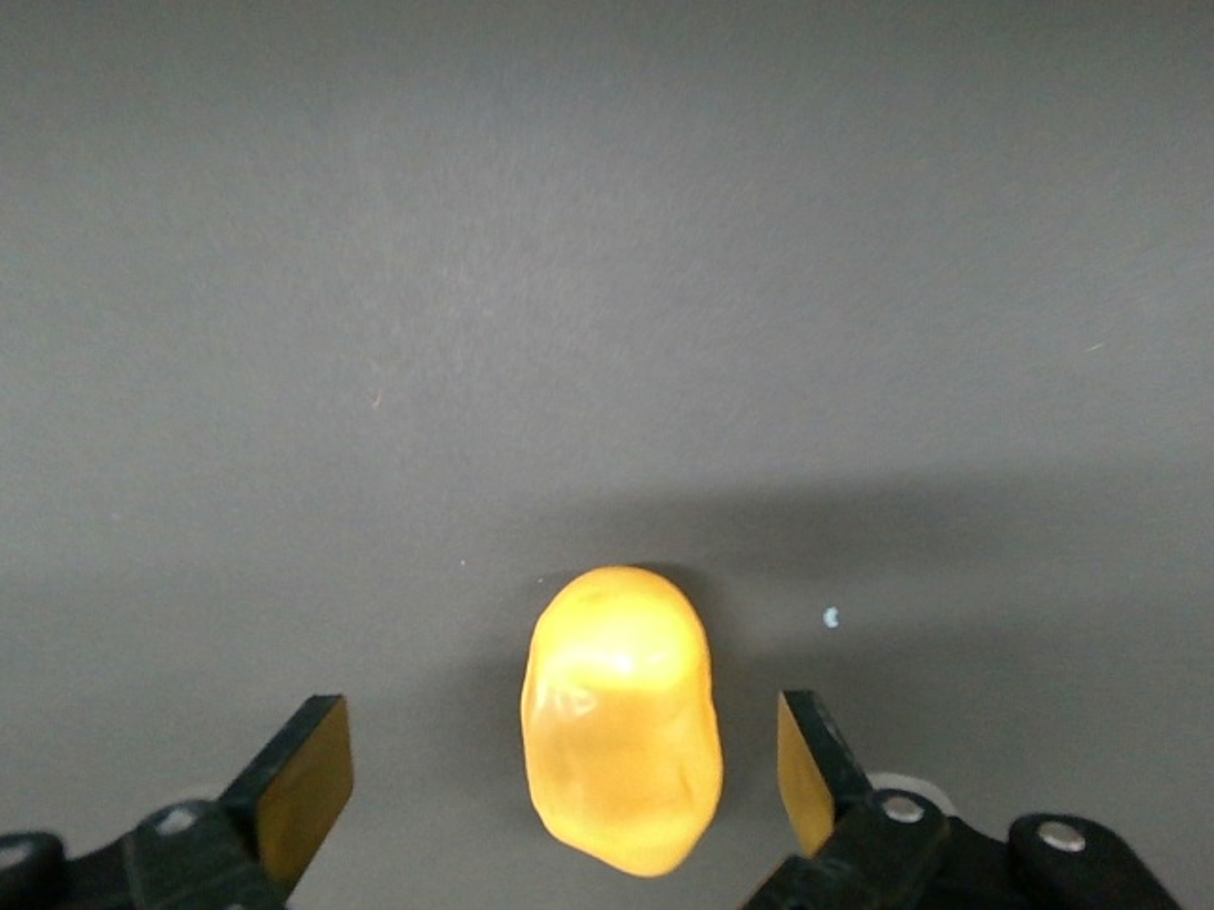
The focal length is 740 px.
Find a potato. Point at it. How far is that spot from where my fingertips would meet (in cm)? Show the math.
Where the fingertips would meet: at (566, 741), depth: about 16.4 cm
Potato: at (623, 721), depth: about 20.2 cm
Ahead = object depth - fingertip depth = 20.2 - 16.4 = 3.8 cm
Right of the fingertips: about 1.3 cm
Down from the fingertips: about 0.9 cm
Distance = sqrt(ahead^2 + right^2 + down^2) = sqrt(3.8^2 + 1.3^2 + 0.9^2) = 4.1 cm
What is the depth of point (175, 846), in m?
0.099
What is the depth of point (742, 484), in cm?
24.0
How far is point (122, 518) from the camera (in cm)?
25.1
